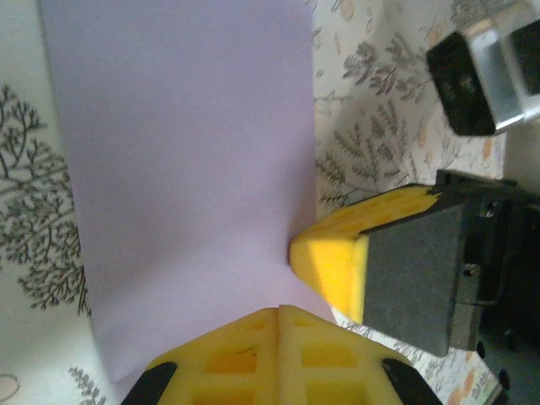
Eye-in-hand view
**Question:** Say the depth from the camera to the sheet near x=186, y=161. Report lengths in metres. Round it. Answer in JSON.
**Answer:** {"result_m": 0.11}

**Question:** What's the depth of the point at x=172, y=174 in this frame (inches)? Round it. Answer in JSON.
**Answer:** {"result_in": 4}

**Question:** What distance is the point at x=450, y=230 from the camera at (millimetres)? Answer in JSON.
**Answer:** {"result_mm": 111}

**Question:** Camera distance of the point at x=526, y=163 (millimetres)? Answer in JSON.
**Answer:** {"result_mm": 126}

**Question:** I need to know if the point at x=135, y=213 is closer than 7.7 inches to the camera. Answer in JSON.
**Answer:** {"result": true}

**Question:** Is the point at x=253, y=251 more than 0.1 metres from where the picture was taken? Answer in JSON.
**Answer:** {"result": true}

